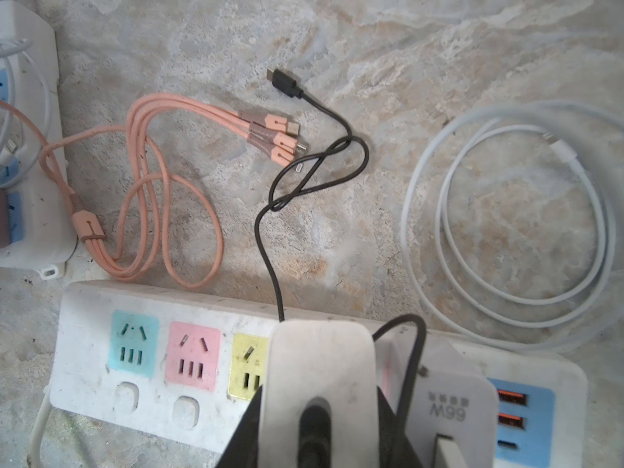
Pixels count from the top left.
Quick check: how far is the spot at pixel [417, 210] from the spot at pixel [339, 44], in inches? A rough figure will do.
5

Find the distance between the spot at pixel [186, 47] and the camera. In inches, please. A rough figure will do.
8

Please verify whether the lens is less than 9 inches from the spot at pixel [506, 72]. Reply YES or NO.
YES

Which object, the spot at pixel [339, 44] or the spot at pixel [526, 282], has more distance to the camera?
spot at pixel [339, 44]

